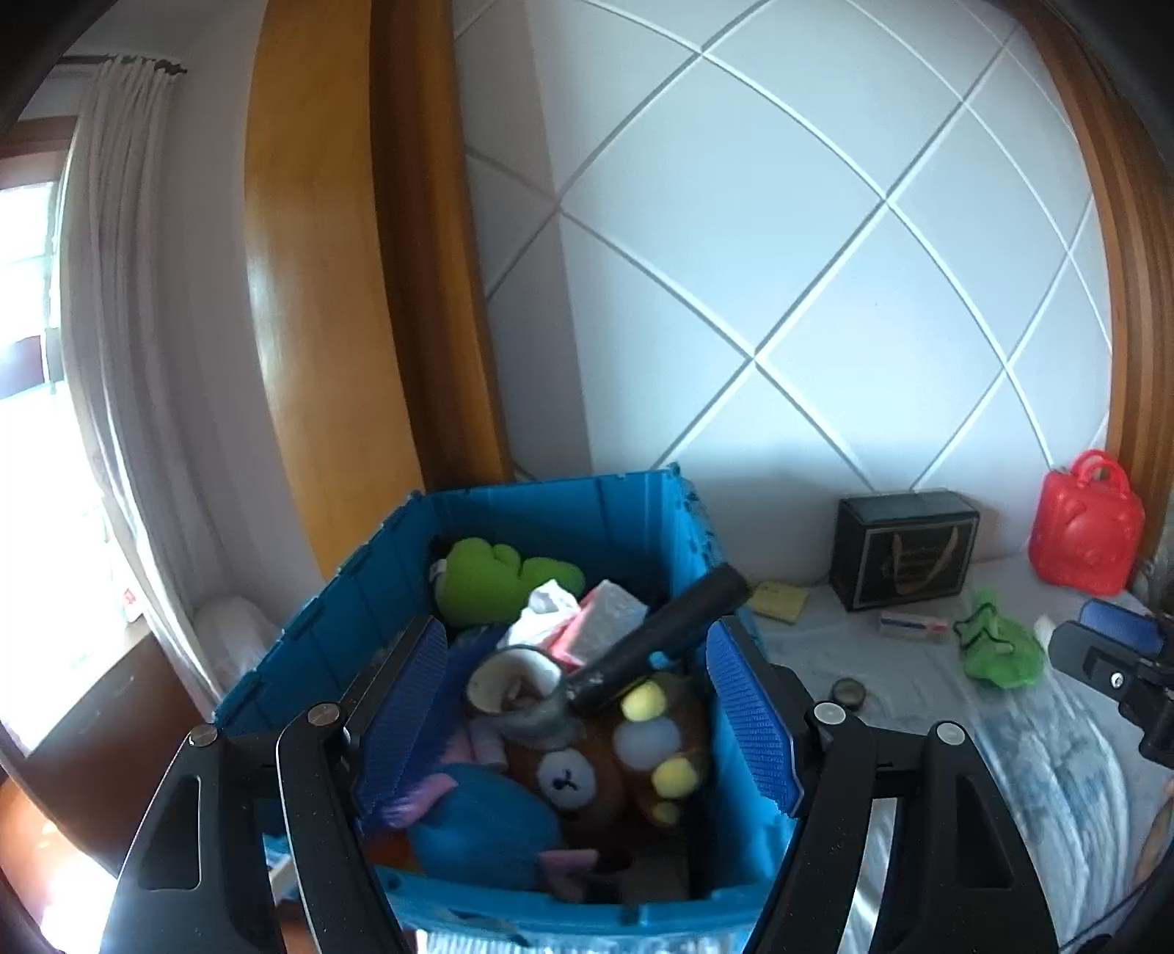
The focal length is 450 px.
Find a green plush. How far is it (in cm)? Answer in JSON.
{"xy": [486, 584], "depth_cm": 61.3}
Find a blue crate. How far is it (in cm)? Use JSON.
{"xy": [642, 531], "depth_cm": 67.0}
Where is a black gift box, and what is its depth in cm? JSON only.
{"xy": [902, 548], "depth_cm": 63.2}
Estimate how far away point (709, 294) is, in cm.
66.1
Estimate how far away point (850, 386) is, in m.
0.677
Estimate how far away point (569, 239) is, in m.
0.657
